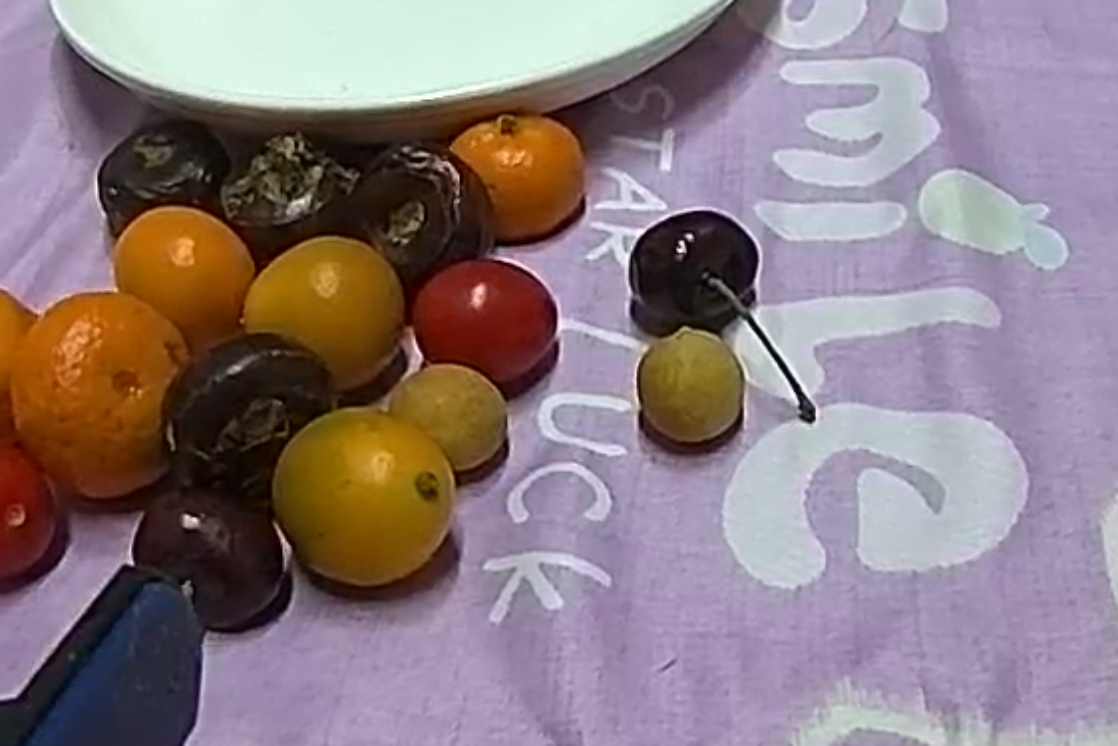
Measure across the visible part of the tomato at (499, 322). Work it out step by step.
Physical size ≈ 3.4 cm
Edge pixels: (415, 292), (554, 342)
Size in the image = sqrt((554 - 415)^2 + (342 - 292)^2) = 148 px
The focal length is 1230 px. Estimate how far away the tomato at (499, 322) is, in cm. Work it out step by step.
Depth = focal length * physical size / size in the image = 1230 * 3.4 / 148 = 28.3 cm
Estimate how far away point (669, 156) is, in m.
0.355
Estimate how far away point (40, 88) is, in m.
0.371
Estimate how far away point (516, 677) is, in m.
0.222
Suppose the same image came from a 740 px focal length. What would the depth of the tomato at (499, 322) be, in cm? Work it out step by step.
Depth = focal length * physical size / size in the image = 740 * 3.4 / 148 = 17.0 cm
